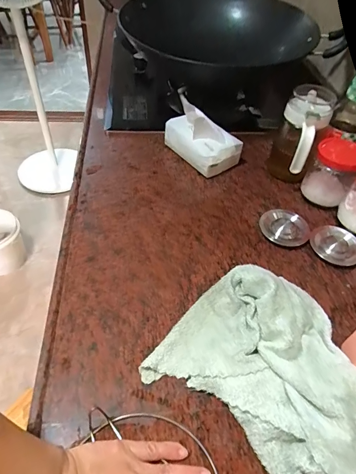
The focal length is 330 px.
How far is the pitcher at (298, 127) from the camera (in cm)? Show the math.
Edge pixels: (319, 85), (281, 180)
Real size ~ 19.4 cm
Apparent size = sqrt((319 - 281)**2 + (180 - 85)**2) = 102 px
Distance = focal length * real size / apparent size = 330 * 19.4 / 102 = 62.8 cm
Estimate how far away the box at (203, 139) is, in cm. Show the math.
Edge pixels: (178, 89), (242, 148)
Real size ~ 17.7 cm
Apparent size = sqrt((242 - 178)**2 + (148 - 89)**2) = 87 px
Distance = focal length * real size / apparent size = 330 * 17.7 / 87 = 67.1 cm
